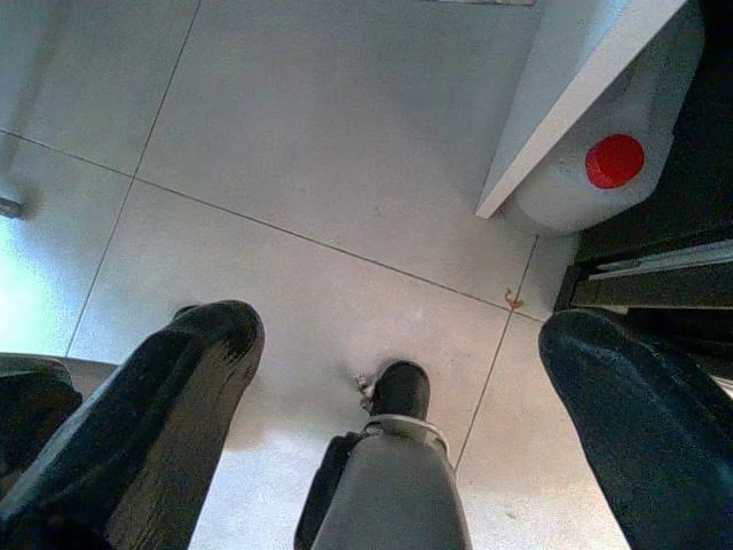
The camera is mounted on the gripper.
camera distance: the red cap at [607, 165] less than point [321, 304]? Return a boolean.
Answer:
true
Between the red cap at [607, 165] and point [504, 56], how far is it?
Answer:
11.6 inches
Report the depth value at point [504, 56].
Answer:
24.5 inches
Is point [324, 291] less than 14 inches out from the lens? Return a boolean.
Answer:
false
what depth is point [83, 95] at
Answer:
27.5 inches
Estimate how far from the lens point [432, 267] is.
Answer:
25.0 inches
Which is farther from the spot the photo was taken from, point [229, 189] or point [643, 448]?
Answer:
point [229, 189]
